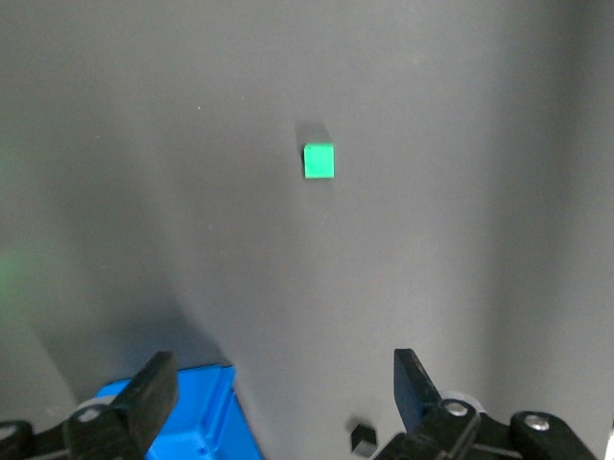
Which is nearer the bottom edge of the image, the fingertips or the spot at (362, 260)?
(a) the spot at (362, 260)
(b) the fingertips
b
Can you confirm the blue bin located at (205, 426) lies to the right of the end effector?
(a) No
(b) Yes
a
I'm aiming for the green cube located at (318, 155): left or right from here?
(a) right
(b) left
a
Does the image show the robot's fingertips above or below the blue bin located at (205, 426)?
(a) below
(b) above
b
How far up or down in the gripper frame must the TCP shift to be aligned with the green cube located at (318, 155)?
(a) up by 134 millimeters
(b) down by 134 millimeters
a
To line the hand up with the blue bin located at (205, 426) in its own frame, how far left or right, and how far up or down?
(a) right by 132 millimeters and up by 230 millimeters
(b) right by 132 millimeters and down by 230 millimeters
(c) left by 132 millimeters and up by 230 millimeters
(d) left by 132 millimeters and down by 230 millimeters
d
